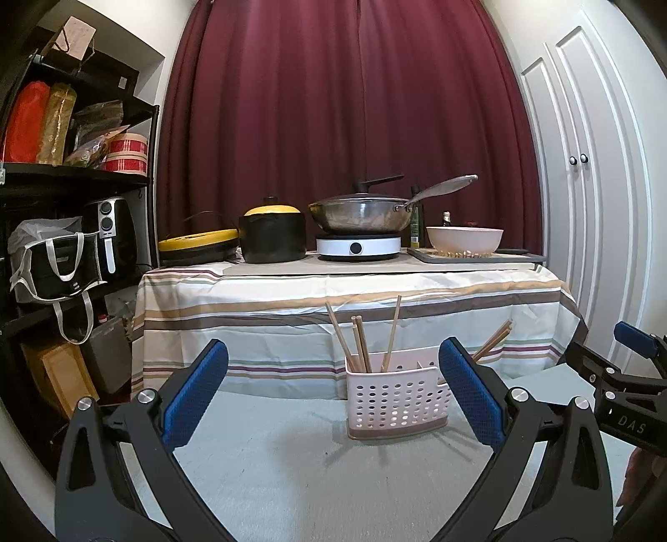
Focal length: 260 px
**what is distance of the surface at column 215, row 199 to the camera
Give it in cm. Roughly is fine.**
107 centimeters

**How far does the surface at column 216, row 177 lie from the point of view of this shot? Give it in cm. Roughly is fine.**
106 centimeters

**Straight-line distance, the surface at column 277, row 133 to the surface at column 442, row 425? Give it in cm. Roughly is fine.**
121 centimeters

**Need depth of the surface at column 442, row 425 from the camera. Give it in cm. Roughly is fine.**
38 centimeters

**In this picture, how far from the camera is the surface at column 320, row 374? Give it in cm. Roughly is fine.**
59 centimeters

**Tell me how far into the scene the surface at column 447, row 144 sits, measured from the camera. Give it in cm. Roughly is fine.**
97 centimeters

